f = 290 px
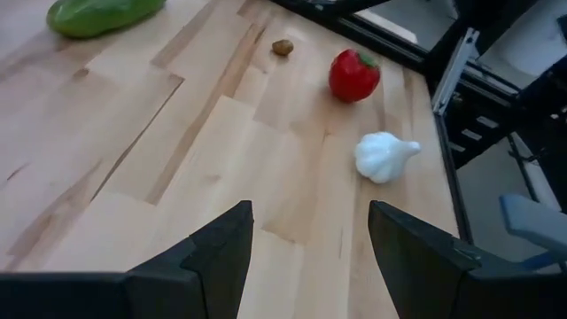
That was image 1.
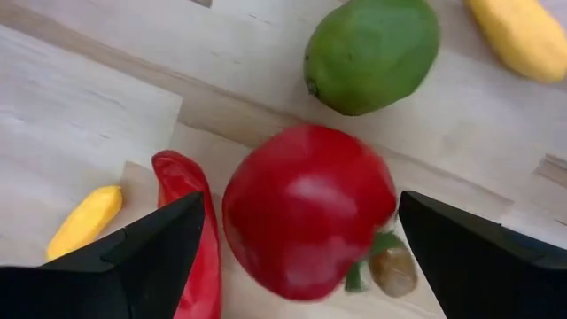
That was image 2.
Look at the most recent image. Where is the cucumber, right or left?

right

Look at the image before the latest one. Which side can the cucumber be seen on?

left

